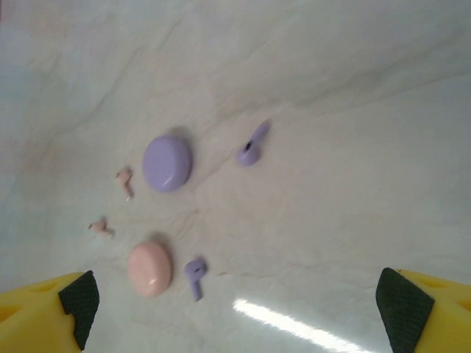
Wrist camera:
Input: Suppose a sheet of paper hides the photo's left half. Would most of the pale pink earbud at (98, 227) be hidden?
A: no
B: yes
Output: B
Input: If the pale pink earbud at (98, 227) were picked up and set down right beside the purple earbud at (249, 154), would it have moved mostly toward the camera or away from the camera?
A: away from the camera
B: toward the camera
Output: B
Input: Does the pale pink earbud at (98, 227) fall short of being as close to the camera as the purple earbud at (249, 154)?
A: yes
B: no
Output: A
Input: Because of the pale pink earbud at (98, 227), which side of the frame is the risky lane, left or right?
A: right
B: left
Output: B
